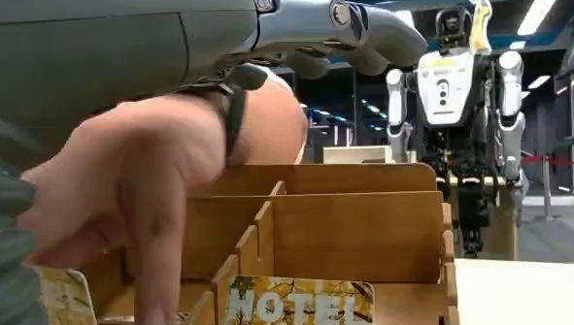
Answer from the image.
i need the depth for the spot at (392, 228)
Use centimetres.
~23.9 centimetres

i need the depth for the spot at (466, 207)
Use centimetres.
~189.6 centimetres

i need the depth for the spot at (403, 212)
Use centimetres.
~23.7 centimetres

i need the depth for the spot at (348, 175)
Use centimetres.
~26.0 centimetres

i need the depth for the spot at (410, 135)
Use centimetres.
~200.4 centimetres

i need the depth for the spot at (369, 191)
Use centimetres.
~25.8 centimetres

